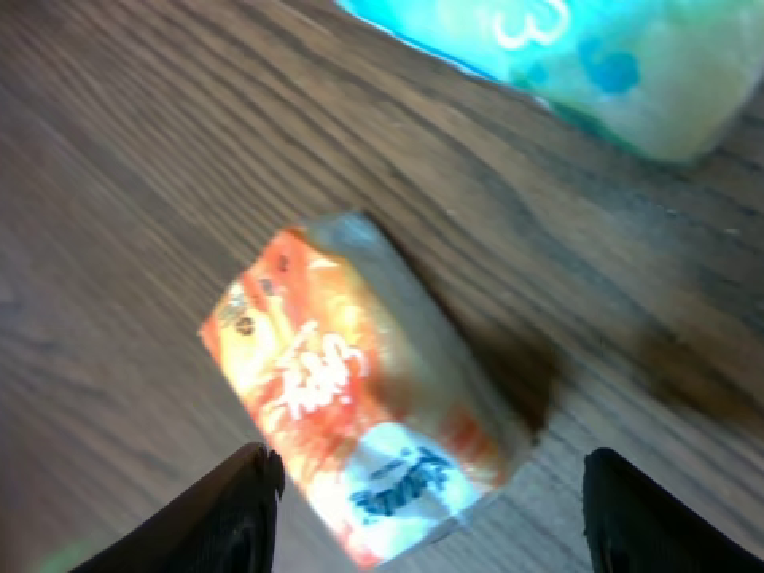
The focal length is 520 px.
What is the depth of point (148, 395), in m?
0.193
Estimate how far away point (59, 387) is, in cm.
22.2
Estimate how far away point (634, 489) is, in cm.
7.6
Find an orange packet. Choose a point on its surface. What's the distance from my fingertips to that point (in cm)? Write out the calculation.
Where the fingertips would meet: at (441, 474), depth: about 9.5 cm
Orange packet: at (389, 424), depth: about 11.3 cm
Ahead = object depth - fingertip depth = 11.3 - 9.5 = 1.8 cm
Right of the fingertips: about -1.2 cm
Down from the fingertips: about -0.4 cm
Straight-line distance = sqrt(ahead^2 + right^2 + down^2) = sqrt(1.8^2 + (-1.2)^2 + (-0.4)^2) = 2.2 cm
